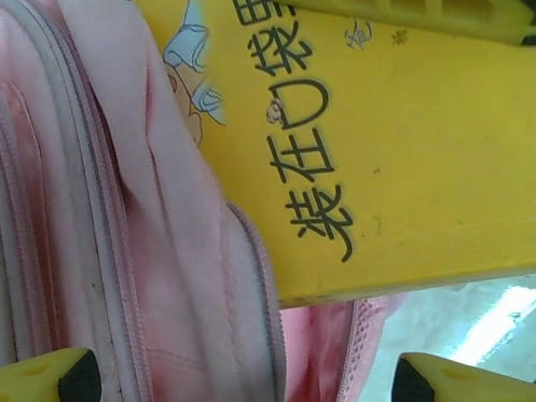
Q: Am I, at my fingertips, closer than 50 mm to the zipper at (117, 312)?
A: Yes.
